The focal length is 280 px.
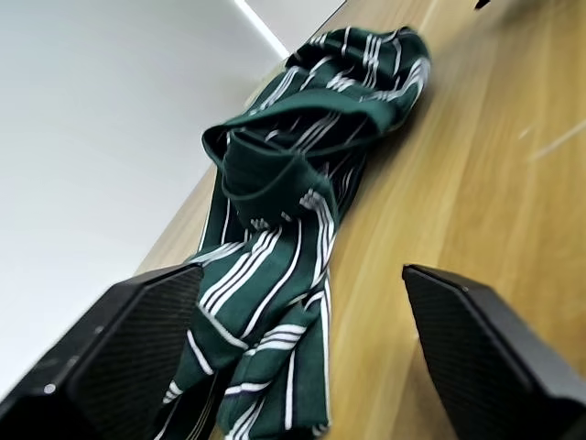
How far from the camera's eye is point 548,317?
86 mm

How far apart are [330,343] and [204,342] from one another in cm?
6.2

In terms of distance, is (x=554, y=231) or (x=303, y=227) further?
(x=303, y=227)

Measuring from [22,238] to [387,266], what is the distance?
63.9cm

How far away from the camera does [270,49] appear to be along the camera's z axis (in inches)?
33.87

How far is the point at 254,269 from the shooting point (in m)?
0.158

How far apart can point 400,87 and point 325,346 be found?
0.585 ft

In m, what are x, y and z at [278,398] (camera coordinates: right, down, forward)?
(-0.008, 0.069, 0.121)

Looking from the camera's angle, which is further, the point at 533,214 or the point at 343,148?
the point at 343,148

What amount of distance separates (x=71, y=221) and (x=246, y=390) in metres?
0.602

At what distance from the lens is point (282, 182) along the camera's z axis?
0.529 feet

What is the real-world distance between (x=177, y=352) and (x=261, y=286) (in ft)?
0.229

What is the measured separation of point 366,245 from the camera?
163mm

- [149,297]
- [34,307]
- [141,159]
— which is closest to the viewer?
[149,297]

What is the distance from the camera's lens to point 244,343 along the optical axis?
0.135 m

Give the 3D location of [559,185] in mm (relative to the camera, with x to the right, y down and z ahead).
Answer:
(100, -20, 105)

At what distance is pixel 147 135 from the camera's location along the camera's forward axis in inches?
25.46

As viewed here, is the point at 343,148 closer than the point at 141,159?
Yes

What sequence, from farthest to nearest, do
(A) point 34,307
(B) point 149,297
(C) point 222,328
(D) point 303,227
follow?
(A) point 34,307 → (D) point 303,227 → (C) point 222,328 → (B) point 149,297

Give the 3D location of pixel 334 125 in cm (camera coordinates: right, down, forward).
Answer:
(2.5, -7.4, 18.0)

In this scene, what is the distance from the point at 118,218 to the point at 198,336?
0.579 metres

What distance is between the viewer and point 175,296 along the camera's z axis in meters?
0.080

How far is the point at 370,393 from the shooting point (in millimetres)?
111
